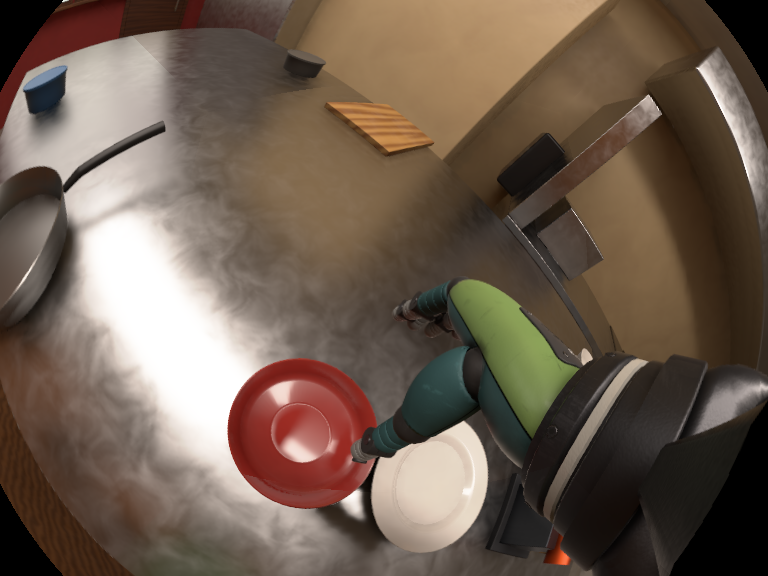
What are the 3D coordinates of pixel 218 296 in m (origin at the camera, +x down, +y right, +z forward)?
(0.011, -0.223, 0.301)

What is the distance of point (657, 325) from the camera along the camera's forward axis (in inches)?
57.63

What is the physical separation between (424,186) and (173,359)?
77.8 cm

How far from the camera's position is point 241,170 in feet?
1.37

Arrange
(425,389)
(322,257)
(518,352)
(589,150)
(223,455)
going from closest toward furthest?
(518,352) < (425,389) < (223,455) < (322,257) < (589,150)

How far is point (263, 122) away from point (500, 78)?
3.674 feet

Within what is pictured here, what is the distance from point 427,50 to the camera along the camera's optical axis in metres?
0.94

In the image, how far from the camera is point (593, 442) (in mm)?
38

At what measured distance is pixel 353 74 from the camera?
1189mm

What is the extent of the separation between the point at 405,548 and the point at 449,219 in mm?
789

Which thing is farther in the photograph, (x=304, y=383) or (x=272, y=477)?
(x=304, y=383)

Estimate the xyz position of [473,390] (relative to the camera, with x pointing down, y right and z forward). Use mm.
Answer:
(38, 33, 88)

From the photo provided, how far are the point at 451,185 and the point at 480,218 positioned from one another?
16.6cm

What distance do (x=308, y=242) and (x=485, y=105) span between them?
1.20 metres

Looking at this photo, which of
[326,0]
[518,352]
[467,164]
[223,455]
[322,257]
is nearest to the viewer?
[518,352]

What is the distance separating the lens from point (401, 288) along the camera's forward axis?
0.49 metres

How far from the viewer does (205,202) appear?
0.35m

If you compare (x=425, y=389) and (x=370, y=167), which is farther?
(x=370, y=167)

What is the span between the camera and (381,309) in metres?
0.44

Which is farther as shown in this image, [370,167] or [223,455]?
[370,167]

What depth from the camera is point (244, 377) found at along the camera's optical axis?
274 millimetres

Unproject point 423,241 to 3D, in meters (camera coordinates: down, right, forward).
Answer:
(-0.112, 0.095, 0.613)

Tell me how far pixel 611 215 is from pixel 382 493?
2199mm
